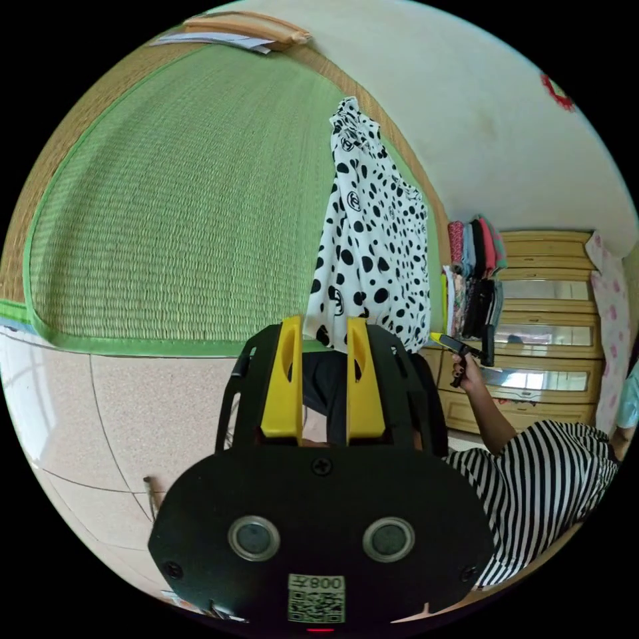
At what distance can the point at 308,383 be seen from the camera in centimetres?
36.4

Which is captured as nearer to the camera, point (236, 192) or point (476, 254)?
point (236, 192)

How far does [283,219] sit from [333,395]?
297mm

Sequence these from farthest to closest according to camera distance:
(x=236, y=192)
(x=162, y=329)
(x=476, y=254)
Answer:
(x=476, y=254) > (x=236, y=192) > (x=162, y=329)

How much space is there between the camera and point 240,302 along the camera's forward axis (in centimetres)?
16.5

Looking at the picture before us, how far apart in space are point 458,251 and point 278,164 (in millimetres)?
1321

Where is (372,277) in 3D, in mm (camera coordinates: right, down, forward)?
(80, -75, 283)

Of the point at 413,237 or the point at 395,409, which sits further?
the point at 413,237

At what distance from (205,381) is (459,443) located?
184.8cm

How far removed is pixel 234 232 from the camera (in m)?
0.157

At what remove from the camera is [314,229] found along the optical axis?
0.758 feet

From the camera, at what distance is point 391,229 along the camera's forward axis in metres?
0.394

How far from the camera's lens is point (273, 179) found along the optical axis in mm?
183

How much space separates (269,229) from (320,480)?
214 mm

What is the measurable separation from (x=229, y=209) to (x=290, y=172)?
0.375 ft

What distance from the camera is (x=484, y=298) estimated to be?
3.073ft

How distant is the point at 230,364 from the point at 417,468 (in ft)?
2.421

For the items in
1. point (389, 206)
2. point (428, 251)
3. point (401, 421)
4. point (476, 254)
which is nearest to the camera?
point (401, 421)

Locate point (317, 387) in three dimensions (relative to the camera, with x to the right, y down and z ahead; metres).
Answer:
(-0.008, 0.124, 0.360)

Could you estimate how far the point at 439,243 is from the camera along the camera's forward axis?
80.6 cm

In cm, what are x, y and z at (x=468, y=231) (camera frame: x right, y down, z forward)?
(102.5, -65.3, 96.8)

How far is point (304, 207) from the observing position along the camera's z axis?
219 mm

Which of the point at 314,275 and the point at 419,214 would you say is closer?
the point at 314,275
